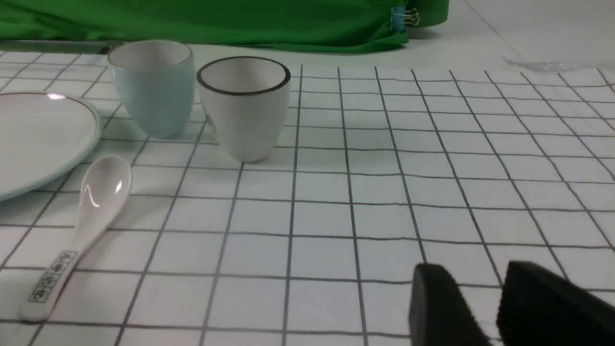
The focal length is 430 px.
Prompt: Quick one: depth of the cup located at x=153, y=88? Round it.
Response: About 37 centimetres.

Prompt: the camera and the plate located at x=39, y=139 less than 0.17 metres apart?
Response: No.

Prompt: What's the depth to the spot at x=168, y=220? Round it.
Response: About 33 centimetres.

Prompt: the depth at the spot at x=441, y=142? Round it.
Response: About 44 centimetres.

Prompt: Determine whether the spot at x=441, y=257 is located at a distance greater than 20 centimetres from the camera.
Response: Yes.

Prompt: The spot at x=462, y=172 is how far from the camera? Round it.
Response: About 40 centimetres.

